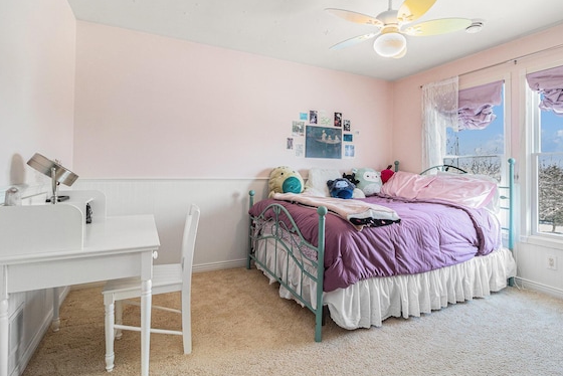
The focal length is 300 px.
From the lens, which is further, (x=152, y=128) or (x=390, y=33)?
(x=152, y=128)

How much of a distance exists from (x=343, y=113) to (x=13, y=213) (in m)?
3.38

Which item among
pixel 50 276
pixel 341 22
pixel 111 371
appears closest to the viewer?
pixel 50 276

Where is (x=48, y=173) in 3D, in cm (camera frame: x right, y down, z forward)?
(-128, -8, 170)

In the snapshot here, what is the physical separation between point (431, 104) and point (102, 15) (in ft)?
11.7

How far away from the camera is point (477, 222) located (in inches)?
96.7

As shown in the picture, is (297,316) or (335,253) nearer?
(335,253)

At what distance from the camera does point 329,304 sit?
6.26 feet

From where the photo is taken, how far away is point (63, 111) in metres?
2.41

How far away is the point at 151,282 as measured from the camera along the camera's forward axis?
1563mm

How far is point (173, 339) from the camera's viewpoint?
194 centimetres

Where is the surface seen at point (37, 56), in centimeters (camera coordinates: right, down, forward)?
(-143, -78, 180)

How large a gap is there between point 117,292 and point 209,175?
67.9 inches

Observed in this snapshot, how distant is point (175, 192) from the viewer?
10.0 feet

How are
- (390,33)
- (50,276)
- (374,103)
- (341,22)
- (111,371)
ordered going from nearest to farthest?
1. (50,276)
2. (111,371)
3. (390,33)
4. (341,22)
5. (374,103)

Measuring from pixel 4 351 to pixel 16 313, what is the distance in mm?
378

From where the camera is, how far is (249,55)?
3283 millimetres

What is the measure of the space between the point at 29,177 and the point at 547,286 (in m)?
4.01

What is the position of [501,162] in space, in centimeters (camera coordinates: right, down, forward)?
(228, -27, 294)

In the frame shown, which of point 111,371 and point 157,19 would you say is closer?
point 111,371

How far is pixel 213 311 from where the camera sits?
7.57 feet

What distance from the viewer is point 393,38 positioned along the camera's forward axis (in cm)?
197

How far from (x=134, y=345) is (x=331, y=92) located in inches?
128
